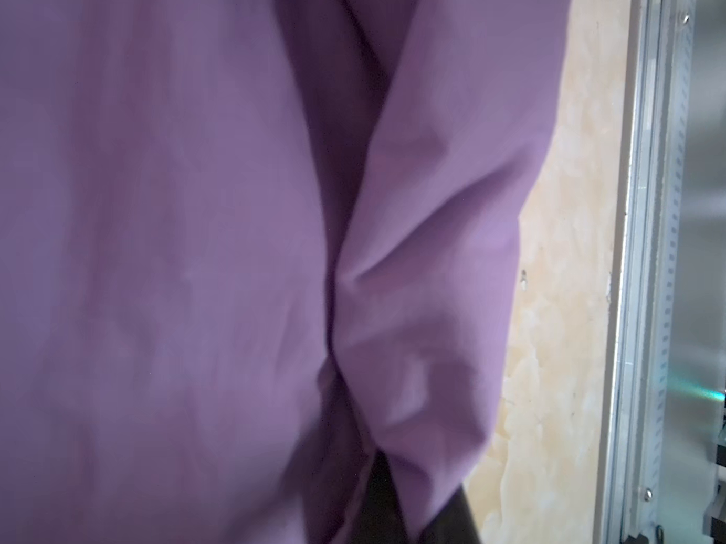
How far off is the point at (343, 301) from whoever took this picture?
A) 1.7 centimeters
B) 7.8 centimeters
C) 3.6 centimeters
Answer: B
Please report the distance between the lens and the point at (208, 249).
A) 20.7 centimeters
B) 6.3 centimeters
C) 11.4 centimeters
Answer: B
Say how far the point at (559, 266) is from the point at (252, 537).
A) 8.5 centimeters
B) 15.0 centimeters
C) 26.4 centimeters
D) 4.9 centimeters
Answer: B
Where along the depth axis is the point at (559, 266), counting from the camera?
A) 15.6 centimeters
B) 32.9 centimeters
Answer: A
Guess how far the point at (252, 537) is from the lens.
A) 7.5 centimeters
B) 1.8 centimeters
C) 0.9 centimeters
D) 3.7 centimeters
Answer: A
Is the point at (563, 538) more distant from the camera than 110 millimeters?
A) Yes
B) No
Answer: A
